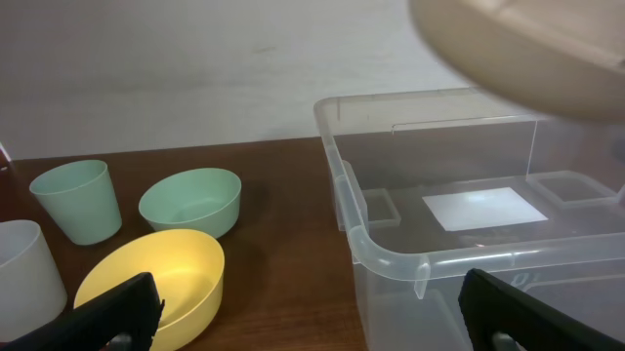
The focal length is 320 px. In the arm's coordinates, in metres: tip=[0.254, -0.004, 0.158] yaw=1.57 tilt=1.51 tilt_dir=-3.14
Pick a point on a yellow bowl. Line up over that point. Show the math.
Yellow bowl: at (179, 253)
Spot straight below the gripper: below the image
Gap right in the image ~ -0.143 m
Gap up in the image ~ 0.171 m
Image right, in the arm's axes = (cos(yaw), sin(yaw)) = (cos(1.57), sin(1.57)) = (0.001, 1.000)
Image up, in the arm's axes = (-sin(yaw), cos(yaw)) = (-1.000, 0.001)
Move = gap right * image right + gap up * image up = -0.143 * (0.001, 1.000) + 0.171 * (-1.000, 0.001) = (-0.171, -0.143) m
Goal = tip + move = (0.254, -0.004) + (-0.171, -0.143) = (0.083, -0.147) m
Distance to move = sqrt((-0.171)**2 + (-0.143)**2) = 0.223 m
Already lined up (within 0.02 m)? 0.223 >= 0.02, so no
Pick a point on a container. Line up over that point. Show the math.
Container: at (479, 181)
Spot straight below the gripper: below the image
Gap right in the image ~ 0.223 m
Gap up in the image ~ 0.318 m
Image right, in the arm's axes = (cos(yaw), sin(yaw)) = (cos(1.57), sin(1.57)) = (0.001, 1.000)
Image up, in the arm's axes = (-sin(yaw), cos(yaw)) = (-1.000, 0.001)
Move = gap right * image right + gap up * image up = 0.223 * (0.001, 1.000) + 0.318 * (-1.000, 0.001) = (-0.318, 0.223) m
Goal = tip + move = (0.254, -0.004) + (-0.318, 0.223) = (-0.064, 0.219) m
Distance to move = sqrt((-0.318)**2 + 0.223**2) = 0.388 m
Already lined up (within 0.02 m)? 0.388 >= 0.02, so no
